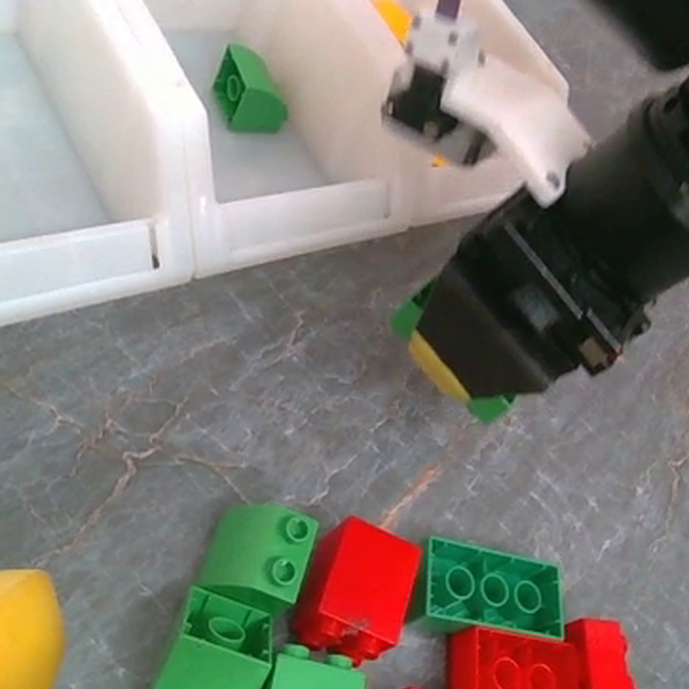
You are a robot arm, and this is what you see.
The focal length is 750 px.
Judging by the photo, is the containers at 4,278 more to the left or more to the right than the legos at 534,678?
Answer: left
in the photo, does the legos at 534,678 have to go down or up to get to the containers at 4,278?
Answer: up
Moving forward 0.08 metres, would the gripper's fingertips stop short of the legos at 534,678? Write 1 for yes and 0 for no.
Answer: 1
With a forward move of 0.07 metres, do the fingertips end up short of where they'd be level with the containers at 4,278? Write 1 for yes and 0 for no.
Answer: 1
